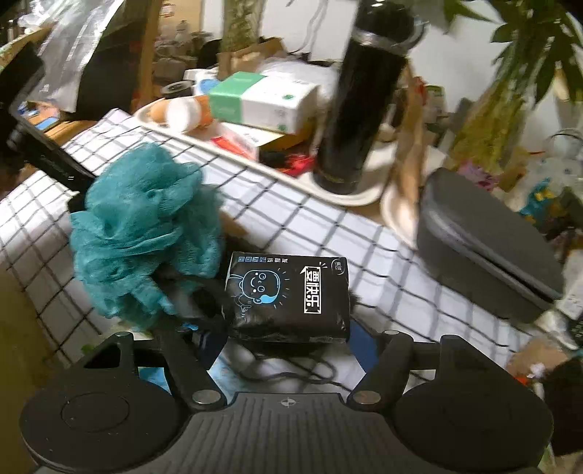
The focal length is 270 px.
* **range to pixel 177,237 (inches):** 6.1
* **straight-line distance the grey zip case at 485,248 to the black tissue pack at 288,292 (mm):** 200
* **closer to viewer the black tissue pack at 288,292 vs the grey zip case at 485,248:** black tissue pack
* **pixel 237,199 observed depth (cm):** 30.7
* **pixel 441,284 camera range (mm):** 275
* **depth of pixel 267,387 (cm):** 19.1
